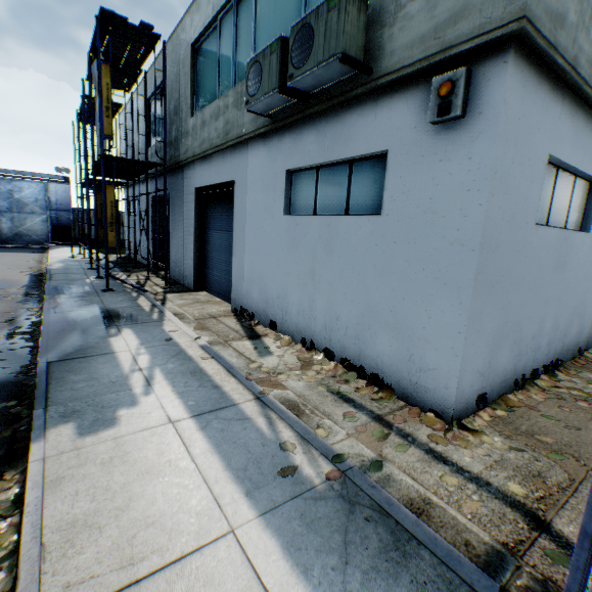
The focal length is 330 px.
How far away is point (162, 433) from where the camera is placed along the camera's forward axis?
13.6 ft

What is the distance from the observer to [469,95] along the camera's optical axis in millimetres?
4144

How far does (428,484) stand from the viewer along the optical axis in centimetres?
359

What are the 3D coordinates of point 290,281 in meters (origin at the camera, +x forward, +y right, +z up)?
(7.60, -0.12, 0.34)

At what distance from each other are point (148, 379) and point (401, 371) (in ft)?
13.7

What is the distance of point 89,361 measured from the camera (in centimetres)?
602

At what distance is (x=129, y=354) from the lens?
21.2 ft

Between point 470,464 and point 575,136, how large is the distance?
18.0 ft

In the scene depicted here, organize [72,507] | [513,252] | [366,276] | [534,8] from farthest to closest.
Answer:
[366,276] > [513,252] > [534,8] > [72,507]

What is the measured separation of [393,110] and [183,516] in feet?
19.3

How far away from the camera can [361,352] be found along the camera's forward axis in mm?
5966

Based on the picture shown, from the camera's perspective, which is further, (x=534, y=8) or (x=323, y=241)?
(x=323, y=241)

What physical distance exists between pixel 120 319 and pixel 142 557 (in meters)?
7.11

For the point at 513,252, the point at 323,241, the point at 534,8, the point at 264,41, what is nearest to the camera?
the point at 534,8

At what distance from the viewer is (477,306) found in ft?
14.7

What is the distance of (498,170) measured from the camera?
13.5 feet

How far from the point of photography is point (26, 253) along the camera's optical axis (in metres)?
23.5

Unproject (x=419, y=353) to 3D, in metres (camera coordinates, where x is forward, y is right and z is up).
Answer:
(5.00, 1.88, -0.86)

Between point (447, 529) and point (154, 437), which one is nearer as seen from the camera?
point (447, 529)

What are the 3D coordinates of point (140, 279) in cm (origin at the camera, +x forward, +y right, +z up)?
(1469, -701, 75)

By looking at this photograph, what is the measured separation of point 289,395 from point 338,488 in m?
1.96

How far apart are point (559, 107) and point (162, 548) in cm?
728
